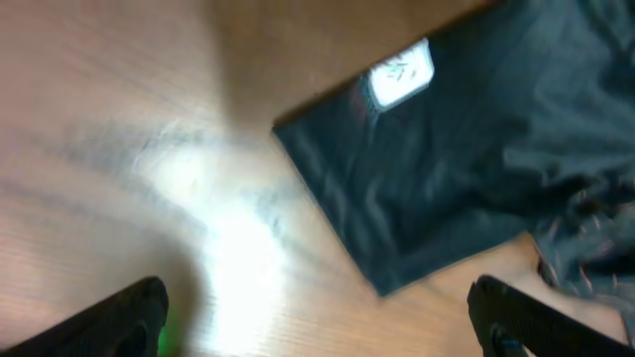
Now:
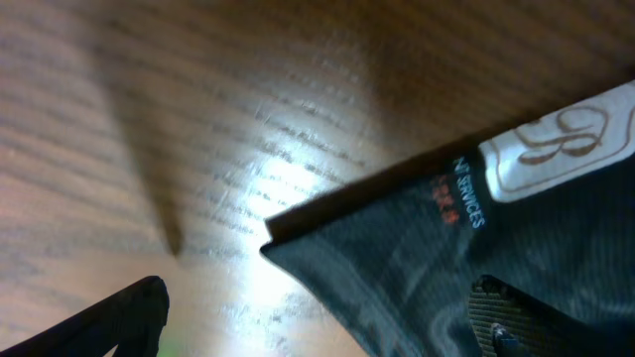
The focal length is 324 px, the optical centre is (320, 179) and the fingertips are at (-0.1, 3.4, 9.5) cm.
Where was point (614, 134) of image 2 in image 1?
[420, 67]
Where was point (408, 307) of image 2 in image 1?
[349, 181]
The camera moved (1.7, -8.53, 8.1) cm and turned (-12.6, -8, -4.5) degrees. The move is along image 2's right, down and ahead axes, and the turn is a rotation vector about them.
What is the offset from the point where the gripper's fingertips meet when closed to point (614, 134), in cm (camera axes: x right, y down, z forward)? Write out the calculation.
In image 1: (420, 67)
Lens distortion: small
With the camera's turn undone = (420, 67) rotated by (12.6, 8, 4.5) degrees = (500, -19)
Shift in y = -19 - 134 = -153 px
Pixels from centre = -19 - 179 = -198 px
Depth = (focal length * move down - pixels from centre * move ahead) / shift = (324 * (-8.53) - (-198) * 8.1) / (-153) = (-2763.72 - (-1603.8)) / (-153) = -1159.92 / (-153) = 7.6 cm
Right of the camera = (x - centre x) * depth / focal length = (614 - 320) * 7.6 / 324 = 6.9 cm
Down from the camera = (y - centre y) * depth / focal length = (134 - 179) * 7.6 / 324 = -1.1 cm
From the fingertips = (right, down, depth) - fingertips = (6.9, -1.1, 7.6) - (-0.1, 3.4, 9.5) = (7.0, -4.5, -1.9) cm
Between the fingers? no
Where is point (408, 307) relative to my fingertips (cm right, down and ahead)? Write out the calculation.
In image 1: (349, 181)
Lens distortion: small
With the camera's turn undone = (349, 181) rotated by (12.6, 8, 4.5) degrees = (399, 112)
Shift in y = 112 - 307 = -195 px
Pixels from centre = 112 - 179 = -67 px
Depth = (focal length * move down - pixels from centre * move ahead) / shift = (324 * (-8.53) - (-67) * 8.1) / (-195) = (-2763.72 - (-542.7)) / (-195) = -2221.02 / (-195) = 11.4 cm
Right of the camera = (x - centre x) * depth / focal length = (408 - 320) * 11.4 / 324 = 3.1 cm
Down from the camera = (y - centre y) * depth / focal length = (307 - 179) * 11.4 / 324 = 4.5 cm
From the fingertips = (right, down, depth) - fingertips = (3.1, 4.5, 11.4) - (-0.1, 3.4, 9.5) = (3.2, 1.1, 1.9) cm
Between the fingers? no
